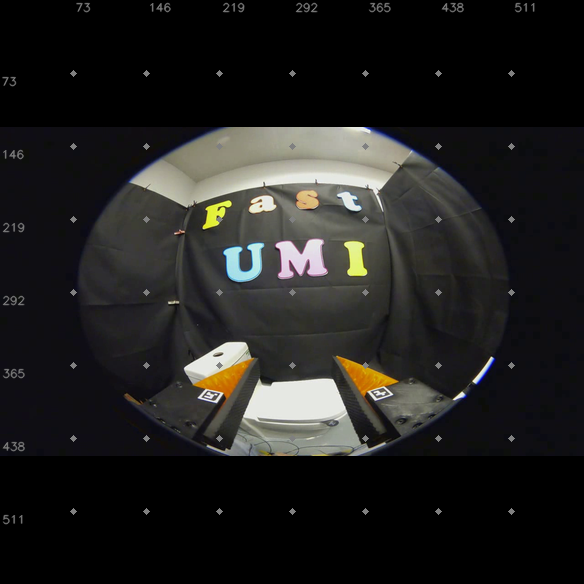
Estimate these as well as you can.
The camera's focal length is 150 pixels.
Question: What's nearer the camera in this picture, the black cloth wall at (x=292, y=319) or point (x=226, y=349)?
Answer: point (x=226, y=349)

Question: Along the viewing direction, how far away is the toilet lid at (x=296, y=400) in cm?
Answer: 50.6

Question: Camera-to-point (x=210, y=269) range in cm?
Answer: 104.4

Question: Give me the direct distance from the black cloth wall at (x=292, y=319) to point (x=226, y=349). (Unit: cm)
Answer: 53.3

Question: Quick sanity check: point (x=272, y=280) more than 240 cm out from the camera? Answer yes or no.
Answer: No

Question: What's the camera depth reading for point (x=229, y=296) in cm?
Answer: 102.6

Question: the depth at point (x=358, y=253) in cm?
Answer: 103.9

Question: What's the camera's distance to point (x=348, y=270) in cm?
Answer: 103.0

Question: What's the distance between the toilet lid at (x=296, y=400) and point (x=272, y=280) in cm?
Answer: 85.3

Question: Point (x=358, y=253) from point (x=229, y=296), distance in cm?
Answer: 104.9

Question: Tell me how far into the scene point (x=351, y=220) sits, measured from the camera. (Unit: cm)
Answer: 108.9

